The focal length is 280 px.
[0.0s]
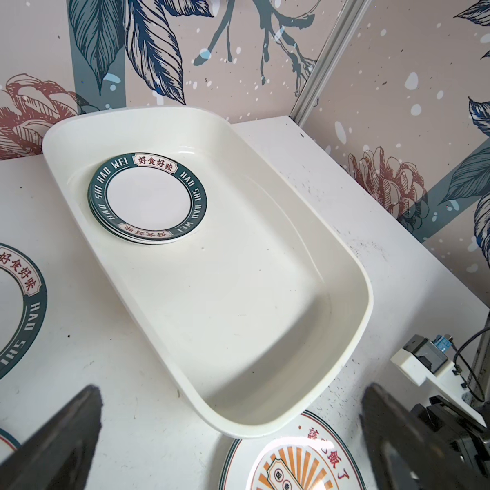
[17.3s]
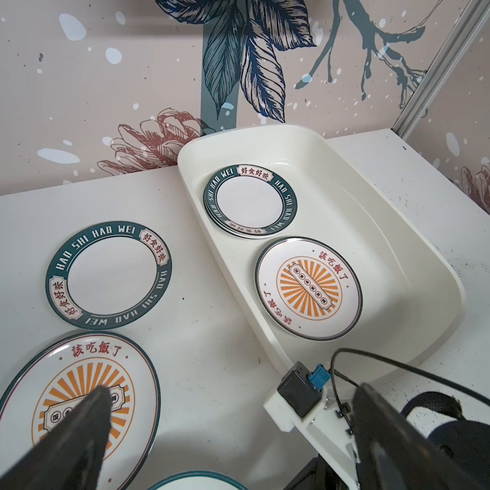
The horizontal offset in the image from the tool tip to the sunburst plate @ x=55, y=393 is 20.9 centimetres left.
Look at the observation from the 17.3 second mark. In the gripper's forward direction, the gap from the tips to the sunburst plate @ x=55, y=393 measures 16.1 centimetres.
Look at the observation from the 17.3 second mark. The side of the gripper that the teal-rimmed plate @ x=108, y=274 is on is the left.
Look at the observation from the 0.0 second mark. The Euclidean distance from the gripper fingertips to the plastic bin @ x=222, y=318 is 30.6 centimetres.
